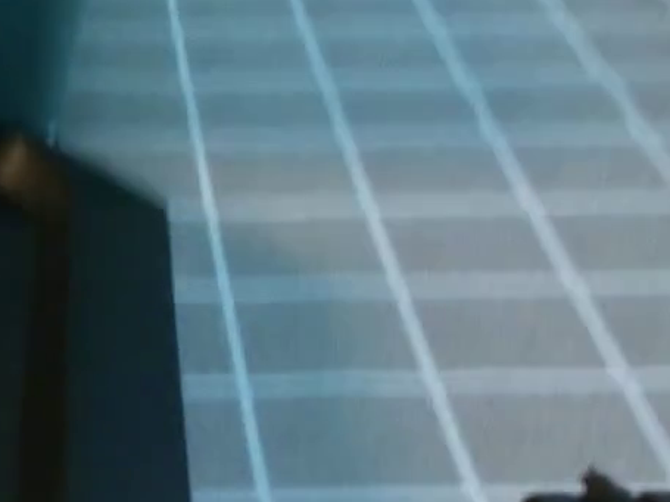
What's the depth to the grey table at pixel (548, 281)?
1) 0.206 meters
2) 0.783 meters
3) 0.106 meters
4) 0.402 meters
4
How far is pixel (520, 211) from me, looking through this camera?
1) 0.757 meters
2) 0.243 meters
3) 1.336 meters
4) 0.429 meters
4
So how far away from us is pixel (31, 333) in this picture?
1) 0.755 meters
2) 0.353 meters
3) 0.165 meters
2
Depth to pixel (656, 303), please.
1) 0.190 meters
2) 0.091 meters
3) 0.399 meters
3
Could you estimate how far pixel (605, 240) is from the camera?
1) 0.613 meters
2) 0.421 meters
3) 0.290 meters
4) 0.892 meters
2
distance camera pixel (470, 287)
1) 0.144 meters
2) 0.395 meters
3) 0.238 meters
2
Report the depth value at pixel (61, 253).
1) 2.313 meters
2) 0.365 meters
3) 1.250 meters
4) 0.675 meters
2
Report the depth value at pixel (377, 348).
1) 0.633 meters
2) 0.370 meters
2
